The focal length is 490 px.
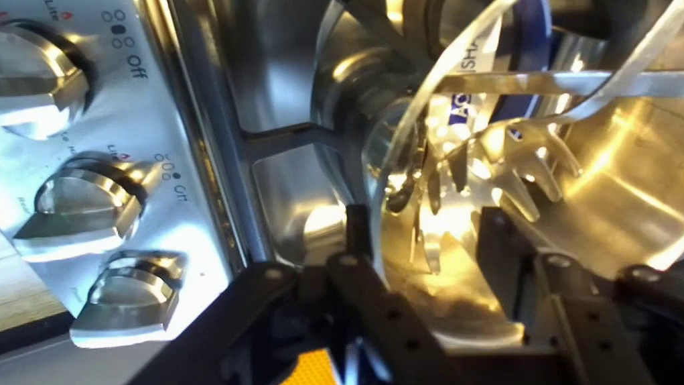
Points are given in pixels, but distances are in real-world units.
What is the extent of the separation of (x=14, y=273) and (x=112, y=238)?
4.428 feet

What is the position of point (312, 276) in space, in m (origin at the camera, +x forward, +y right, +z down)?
(0.126, -0.008, 0.021)

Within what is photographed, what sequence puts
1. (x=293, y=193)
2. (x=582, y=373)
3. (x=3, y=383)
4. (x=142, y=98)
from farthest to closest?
(x=3, y=383), (x=293, y=193), (x=142, y=98), (x=582, y=373)

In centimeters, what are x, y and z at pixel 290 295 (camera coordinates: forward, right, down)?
(11.4, -1.2, 2.4)

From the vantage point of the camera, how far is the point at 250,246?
29.1 cm

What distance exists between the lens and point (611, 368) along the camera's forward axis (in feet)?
0.27

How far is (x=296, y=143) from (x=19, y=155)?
0.466ft

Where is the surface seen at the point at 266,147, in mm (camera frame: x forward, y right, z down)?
(247, -38, -23)

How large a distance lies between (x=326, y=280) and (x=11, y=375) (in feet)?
5.28

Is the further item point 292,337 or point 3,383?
point 3,383

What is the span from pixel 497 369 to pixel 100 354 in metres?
1.55

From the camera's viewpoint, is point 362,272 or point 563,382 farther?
point 362,272

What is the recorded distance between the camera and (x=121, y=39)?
21.1 cm

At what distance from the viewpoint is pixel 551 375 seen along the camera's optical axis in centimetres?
9.1

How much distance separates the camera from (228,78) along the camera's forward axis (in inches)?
8.94

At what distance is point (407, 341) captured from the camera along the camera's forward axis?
89 millimetres

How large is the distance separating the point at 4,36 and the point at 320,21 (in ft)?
0.44

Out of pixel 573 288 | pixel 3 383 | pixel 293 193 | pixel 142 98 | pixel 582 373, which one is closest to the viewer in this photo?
pixel 582 373

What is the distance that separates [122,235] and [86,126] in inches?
2.22

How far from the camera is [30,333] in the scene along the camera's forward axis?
1427 millimetres

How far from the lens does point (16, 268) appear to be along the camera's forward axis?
1.32 m

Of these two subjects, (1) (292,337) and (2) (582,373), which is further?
(1) (292,337)

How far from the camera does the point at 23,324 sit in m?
1.42
